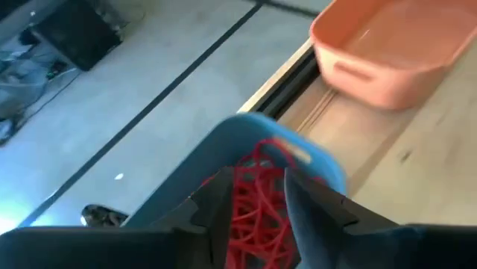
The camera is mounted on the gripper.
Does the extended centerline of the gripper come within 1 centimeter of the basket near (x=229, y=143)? Nope
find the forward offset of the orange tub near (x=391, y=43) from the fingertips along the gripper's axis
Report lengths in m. About 0.158 meters.
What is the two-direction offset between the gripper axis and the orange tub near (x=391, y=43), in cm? It's 13.9 centimeters right and 6.1 centimeters up in the gripper's frame.
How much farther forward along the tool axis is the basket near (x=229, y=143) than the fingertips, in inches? Roughly 3.2 inches.
